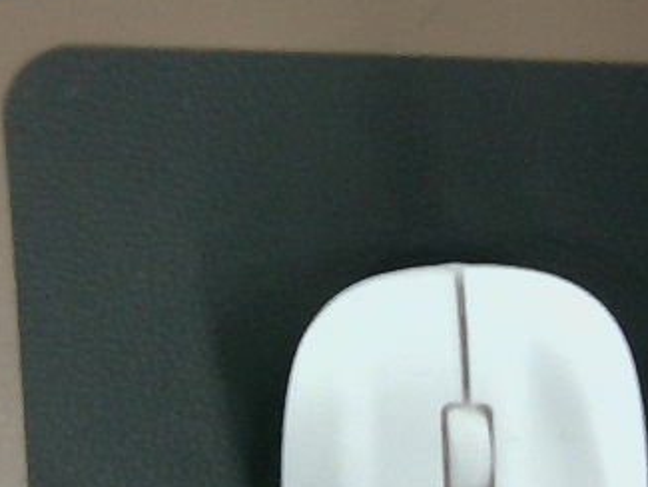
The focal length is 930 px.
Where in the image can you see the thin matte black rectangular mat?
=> (158, 224)
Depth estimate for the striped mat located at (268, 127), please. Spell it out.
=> not in view
